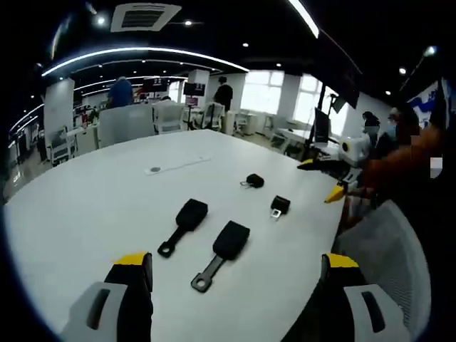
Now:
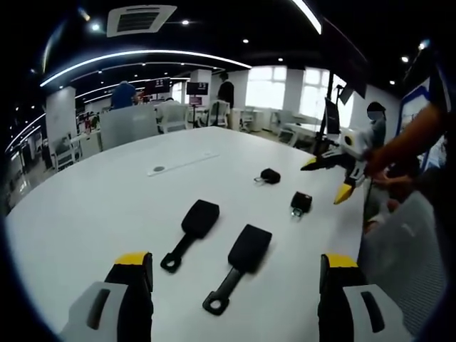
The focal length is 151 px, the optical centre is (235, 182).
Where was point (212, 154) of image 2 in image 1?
[204, 158]
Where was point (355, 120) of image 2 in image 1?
[348, 128]
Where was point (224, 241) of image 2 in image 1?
[211, 234]
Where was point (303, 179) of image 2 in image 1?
[284, 184]
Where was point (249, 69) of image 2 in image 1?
[246, 72]
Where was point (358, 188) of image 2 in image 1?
hidden
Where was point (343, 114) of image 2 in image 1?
[335, 122]
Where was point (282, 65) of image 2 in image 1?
[280, 71]
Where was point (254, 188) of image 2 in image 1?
[239, 190]
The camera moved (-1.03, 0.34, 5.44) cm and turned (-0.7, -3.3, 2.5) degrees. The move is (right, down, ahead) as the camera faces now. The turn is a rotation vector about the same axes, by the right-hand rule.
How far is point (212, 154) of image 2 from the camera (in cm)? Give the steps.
Match in image 1: (204, 158)
Lens distortion: small
Corrected for the turn = (204, 158) rotated by (0.7, 3.3, -2.5) degrees = (212, 158)
Disparity in y = 158 - 154 = 4 px, too small to triangulate
Estimated depth ≈ 60.7 cm
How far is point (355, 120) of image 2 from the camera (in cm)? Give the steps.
Match in image 1: (348, 128)
Lens distortion: too large to triangulate
Estimated depth ≈ 254.7 cm
